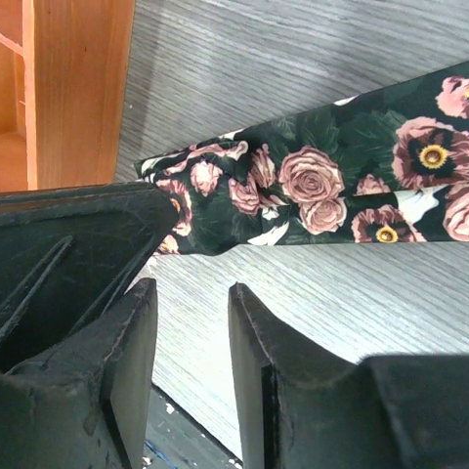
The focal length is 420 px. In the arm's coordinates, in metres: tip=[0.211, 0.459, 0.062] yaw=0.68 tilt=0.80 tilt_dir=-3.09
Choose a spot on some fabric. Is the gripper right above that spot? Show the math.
Fabric: pixel (465, 155)
Going straight down, the gripper lands at: (258, 248)
Error right in the image ≈ 0.067 m
Error up in the image ≈ 0.053 m
Image right, in the arm's axes = (cos(yaw), sin(yaw)) = (cos(0.68), sin(0.68)) = (0.778, 0.629)
Image up, in the arm's axes = (-sin(yaw), cos(yaw)) = (-0.629, 0.778)
Move = error right * image right + error up * image up = 0.067 * (0.778, 0.629) + 0.053 * (-0.629, 0.778) = (0.019, 0.083) m
Goal = tip + move = (0.211, 0.459) + (0.019, 0.083) = (0.230, 0.542) m
Length of the move = sqrt(0.019^2 + 0.083^2) = 0.085 m
Lined up (within 0.02 m)? 0.085 >= 0.02, so no
